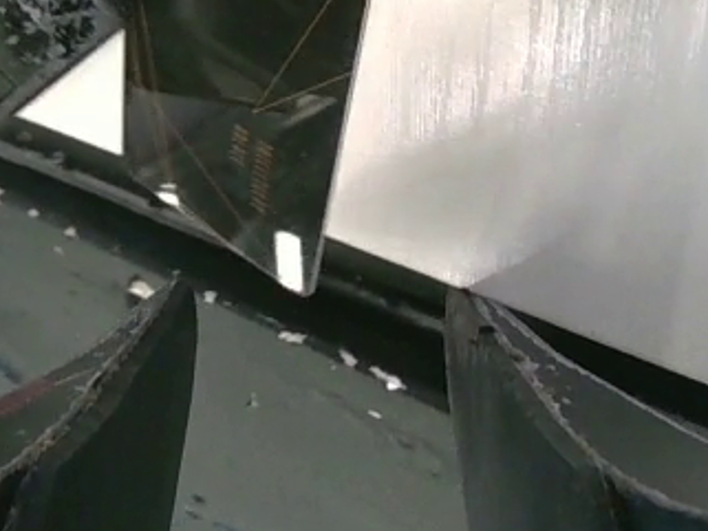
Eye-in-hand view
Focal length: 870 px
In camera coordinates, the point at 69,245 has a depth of 208 mm.
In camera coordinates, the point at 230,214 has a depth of 166 mm.
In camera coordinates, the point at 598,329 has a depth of 123 mm.
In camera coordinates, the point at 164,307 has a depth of 127 mm.
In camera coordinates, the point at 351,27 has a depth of 127 mm.
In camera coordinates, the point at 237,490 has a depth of 201 mm.
